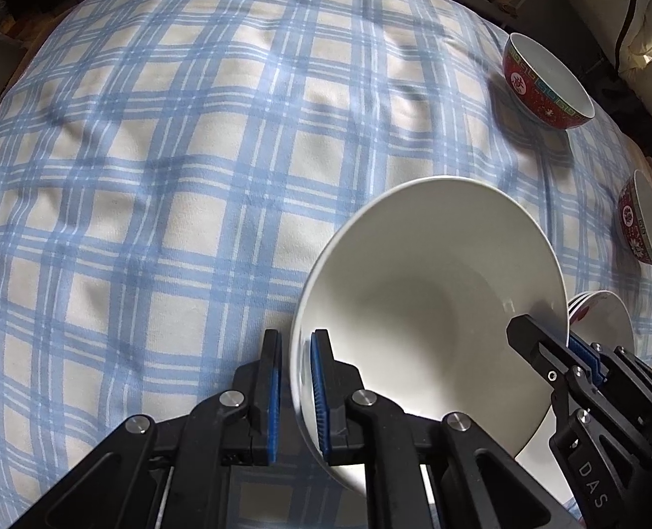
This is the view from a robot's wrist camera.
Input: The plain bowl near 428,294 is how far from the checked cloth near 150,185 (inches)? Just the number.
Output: 6.4
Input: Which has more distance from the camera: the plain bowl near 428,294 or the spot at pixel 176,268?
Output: plain bowl near 428,294
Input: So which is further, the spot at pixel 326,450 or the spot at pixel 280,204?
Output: spot at pixel 280,204
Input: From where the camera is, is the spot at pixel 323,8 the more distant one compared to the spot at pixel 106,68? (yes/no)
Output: Yes.
